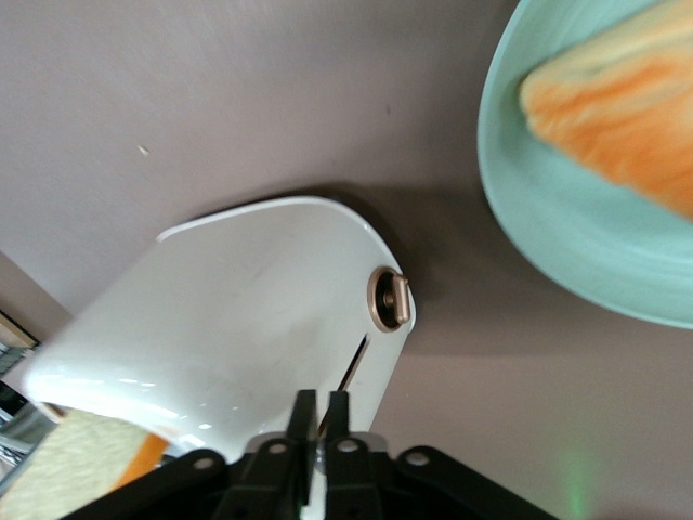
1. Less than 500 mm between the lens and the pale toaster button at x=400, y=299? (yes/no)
Yes.
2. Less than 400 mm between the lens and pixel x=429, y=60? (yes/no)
Yes.
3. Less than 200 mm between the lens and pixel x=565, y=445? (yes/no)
No.
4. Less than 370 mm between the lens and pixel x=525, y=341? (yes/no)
Yes.
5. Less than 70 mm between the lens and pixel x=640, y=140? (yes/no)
No.
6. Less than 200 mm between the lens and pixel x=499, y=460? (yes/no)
No.
